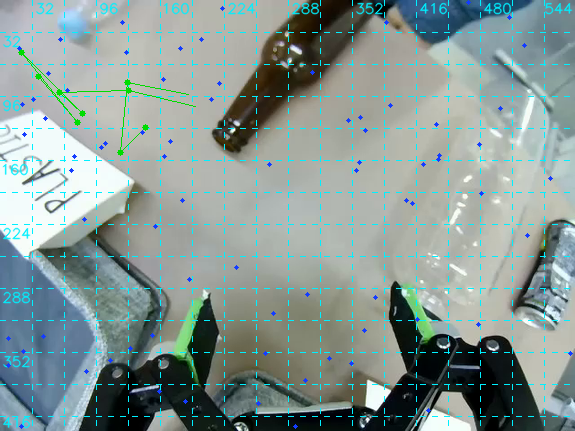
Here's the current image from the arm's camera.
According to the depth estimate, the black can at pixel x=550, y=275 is 25.1 cm from the camera.
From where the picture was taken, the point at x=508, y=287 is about 27.0 cm away.
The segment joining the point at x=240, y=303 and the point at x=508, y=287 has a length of 25.5 cm.
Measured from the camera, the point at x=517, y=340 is 26.6 cm away.
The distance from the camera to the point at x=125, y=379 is 8.2 cm.
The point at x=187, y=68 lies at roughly 24.8 cm from the camera.
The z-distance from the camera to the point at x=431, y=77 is 27.7 cm.
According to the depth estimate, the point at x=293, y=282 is 24.4 cm from the camera.
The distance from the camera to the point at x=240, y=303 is 23.8 cm.
